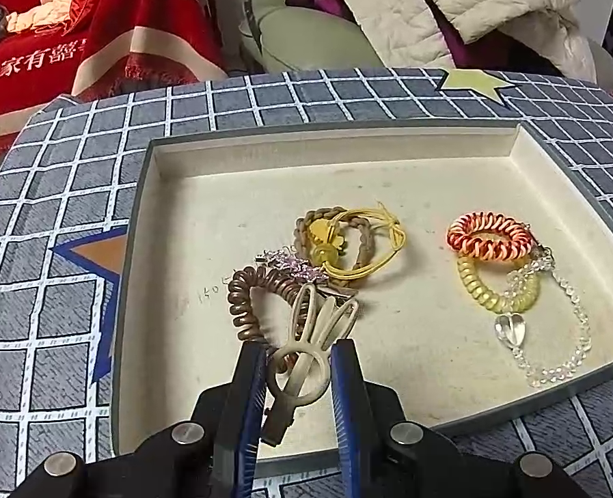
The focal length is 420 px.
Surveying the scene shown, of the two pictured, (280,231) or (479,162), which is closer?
(280,231)

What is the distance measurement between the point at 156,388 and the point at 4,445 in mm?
89

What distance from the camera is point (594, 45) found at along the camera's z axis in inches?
33.65

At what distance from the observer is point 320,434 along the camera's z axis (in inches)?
6.72

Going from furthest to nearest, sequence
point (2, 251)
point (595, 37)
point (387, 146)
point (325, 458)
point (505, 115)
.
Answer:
point (595, 37)
point (505, 115)
point (387, 146)
point (2, 251)
point (325, 458)

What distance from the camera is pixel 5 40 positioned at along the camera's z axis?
0.85 meters

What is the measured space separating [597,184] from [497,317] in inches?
8.40

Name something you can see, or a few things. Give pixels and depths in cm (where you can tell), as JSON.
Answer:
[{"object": "clear bead bracelet", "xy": [562, 317]}, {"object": "beige rabbit-ear hair clip", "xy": [312, 348], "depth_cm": 12.9}, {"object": "brown coil hair tie", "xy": [257, 300]}, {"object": "tray", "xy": [596, 216], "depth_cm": 24.0}, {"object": "yellow coil tie", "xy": [496, 286]}]

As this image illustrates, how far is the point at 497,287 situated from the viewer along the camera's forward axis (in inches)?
8.92

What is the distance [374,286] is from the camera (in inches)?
8.90

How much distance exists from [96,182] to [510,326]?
29.6 centimetres

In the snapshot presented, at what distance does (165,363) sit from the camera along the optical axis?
18.9cm

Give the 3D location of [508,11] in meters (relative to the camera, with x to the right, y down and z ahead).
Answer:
(0.325, -0.378, 0.542)

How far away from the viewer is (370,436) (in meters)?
0.08

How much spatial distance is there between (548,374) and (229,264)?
18.5cm

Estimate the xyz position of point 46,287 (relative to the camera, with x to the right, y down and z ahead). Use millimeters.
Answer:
(-155, 23, 217)

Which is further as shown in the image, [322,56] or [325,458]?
[322,56]

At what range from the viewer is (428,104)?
1.268 feet
